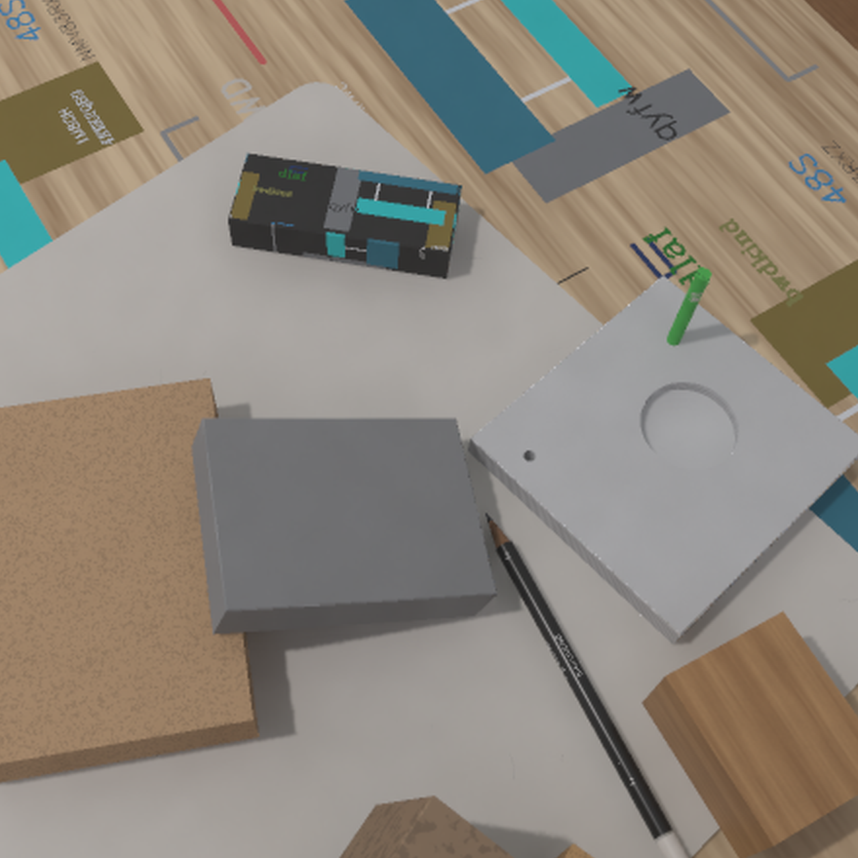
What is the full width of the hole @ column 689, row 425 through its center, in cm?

3.8 cm

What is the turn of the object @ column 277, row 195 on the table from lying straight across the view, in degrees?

9°

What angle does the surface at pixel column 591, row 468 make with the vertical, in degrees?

90°

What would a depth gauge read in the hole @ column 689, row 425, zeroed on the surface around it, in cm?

0.6 cm

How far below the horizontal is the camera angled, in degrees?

62°

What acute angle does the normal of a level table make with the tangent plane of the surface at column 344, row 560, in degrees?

73°

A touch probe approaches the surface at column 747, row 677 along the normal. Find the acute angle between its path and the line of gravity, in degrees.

0°

